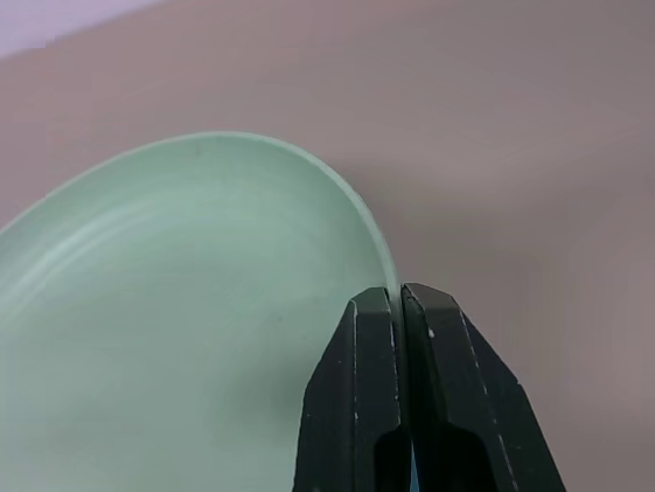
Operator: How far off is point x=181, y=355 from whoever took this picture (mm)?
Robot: It's roughly 149 millimeters from the lens.
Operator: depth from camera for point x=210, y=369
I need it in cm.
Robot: Looks like 13.9 centimeters.
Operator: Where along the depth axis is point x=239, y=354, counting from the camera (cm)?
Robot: Somewhere near 13.8 centimeters.
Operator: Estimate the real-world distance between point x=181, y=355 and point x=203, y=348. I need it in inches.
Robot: Roughly 0.3 inches.
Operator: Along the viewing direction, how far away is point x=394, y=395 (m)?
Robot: It's roughly 0.067 meters from the lens.
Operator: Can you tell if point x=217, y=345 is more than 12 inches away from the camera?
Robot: no
